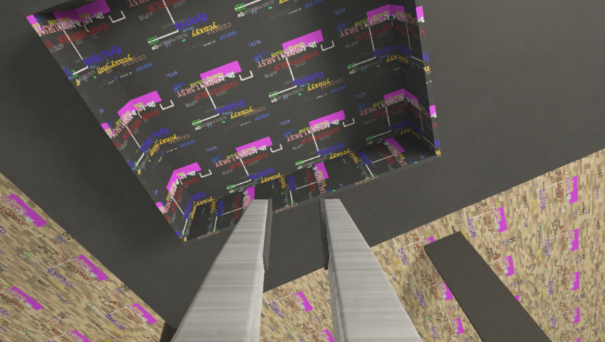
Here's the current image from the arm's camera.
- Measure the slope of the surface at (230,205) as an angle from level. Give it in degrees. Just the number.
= 90
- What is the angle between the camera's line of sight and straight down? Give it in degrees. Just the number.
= 30
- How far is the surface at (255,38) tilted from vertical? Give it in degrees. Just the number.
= 90
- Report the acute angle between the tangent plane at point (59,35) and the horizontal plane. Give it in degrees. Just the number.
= 90
